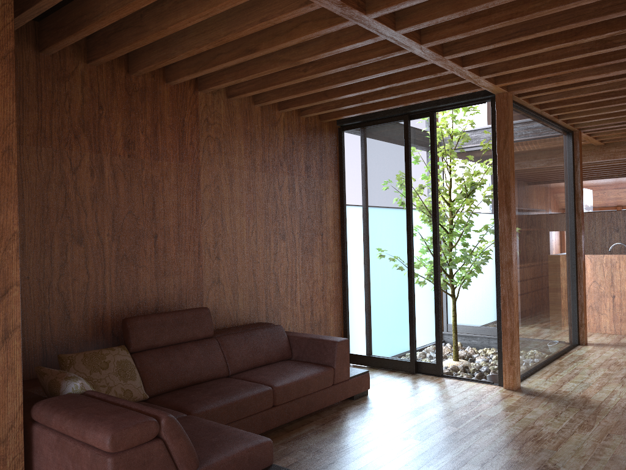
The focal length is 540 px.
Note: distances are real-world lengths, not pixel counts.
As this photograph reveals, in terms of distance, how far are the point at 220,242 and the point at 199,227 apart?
0.73ft

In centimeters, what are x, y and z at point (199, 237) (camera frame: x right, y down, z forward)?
(-88, 0, 391)

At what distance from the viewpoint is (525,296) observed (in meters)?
4.61

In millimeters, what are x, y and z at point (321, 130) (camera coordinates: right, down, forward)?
(-6, -1001, 5026)

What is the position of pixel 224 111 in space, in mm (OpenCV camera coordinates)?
(-742, -963, 4113)

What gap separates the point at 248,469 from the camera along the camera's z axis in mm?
2331

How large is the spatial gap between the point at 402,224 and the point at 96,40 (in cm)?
280

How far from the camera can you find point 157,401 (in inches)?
121

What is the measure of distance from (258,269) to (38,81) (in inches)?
80.5

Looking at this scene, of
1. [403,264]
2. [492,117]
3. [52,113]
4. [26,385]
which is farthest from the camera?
[403,264]

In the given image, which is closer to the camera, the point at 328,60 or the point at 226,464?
the point at 226,464

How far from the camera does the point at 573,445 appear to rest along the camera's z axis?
3.05m

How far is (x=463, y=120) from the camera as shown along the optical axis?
5.47 metres

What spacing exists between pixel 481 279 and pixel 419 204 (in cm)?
221

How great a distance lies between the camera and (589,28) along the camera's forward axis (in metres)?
3.06

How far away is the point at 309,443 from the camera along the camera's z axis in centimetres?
318

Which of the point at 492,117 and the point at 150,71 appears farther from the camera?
the point at 492,117

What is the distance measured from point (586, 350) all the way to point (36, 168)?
5.20 m

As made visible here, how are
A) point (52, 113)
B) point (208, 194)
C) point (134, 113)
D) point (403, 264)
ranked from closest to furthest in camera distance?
point (52, 113), point (134, 113), point (208, 194), point (403, 264)

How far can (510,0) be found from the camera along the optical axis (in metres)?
2.55

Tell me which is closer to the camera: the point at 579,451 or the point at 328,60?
the point at 579,451

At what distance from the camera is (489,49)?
343cm

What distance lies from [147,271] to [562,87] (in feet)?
10.9
